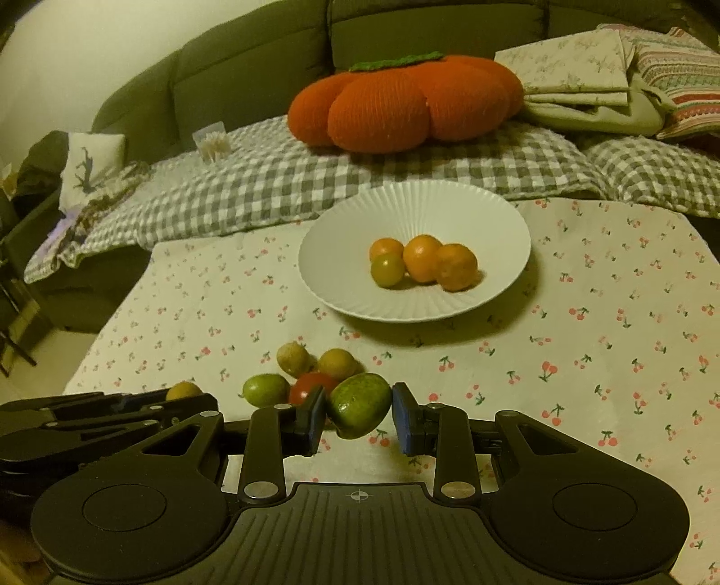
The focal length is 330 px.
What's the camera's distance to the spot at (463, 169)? 37.5 cm
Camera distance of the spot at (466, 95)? 32.8 cm
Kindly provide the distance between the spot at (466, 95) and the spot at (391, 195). 16.1 cm
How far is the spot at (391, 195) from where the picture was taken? 36.5 cm
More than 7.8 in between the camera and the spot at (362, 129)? yes
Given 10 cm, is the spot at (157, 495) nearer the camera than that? yes
